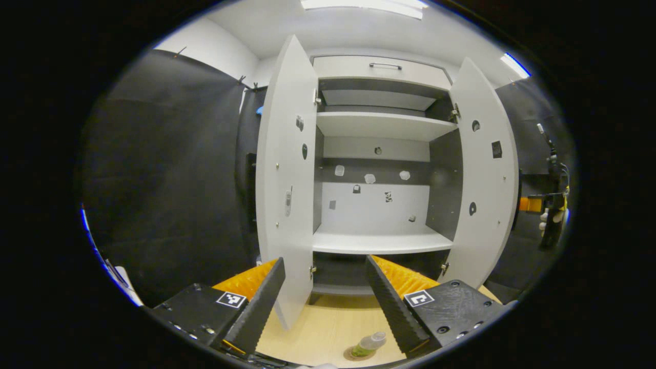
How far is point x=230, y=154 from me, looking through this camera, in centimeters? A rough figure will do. 88 centimeters
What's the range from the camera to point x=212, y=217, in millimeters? 762 millimeters
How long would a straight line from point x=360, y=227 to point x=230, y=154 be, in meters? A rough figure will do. 0.89 meters
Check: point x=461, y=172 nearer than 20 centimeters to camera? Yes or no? no
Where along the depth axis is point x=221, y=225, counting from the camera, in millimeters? 815 millimeters
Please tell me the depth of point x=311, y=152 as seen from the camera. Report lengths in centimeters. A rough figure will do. 39 centimeters
